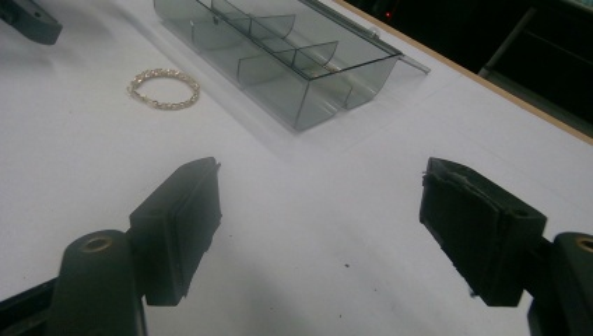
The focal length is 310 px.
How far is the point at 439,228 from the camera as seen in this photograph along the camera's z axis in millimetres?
86

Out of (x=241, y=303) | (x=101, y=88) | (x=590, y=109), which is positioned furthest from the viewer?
(x=590, y=109)

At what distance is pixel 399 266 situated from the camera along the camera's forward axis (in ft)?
0.52

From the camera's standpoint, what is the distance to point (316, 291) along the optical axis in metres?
0.14

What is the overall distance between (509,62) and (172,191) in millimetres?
1722

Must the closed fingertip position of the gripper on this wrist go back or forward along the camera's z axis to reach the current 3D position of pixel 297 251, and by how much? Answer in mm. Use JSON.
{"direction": "forward", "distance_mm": 37}

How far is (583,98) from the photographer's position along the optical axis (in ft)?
4.20

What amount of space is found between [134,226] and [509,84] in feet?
5.77

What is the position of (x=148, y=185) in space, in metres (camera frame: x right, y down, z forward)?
(-0.074, 0.009, 0.154)

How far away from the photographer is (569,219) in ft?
0.75

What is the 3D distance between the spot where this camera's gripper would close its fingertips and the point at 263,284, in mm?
55

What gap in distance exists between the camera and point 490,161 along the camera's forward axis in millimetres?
257

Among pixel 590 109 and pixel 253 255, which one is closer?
pixel 253 255

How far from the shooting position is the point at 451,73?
1.266ft

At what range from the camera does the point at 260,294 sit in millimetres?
130

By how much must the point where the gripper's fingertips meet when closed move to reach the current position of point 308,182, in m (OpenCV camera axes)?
(-0.001, 0.002, 0.072)

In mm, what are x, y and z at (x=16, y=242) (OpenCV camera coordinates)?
(-111, 30, 120)

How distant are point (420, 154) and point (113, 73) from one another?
0.23 metres

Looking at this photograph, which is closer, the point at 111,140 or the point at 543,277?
the point at 543,277

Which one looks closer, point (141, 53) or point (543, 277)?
point (543, 277)

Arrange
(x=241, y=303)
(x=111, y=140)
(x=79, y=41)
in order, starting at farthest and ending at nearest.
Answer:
(x=79, y=41) > (x=111, y=140) > (x=241, y=303)

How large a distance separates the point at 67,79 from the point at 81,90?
0.01 m

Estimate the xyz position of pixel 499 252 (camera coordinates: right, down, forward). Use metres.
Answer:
(0.044, 0.018, 0.065)

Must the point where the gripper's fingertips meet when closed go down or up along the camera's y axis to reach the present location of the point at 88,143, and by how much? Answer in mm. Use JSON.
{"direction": "up", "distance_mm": 20}

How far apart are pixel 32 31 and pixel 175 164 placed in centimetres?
12.2

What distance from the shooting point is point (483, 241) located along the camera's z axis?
0.07 metres

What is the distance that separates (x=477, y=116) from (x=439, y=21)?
1514 millimetres
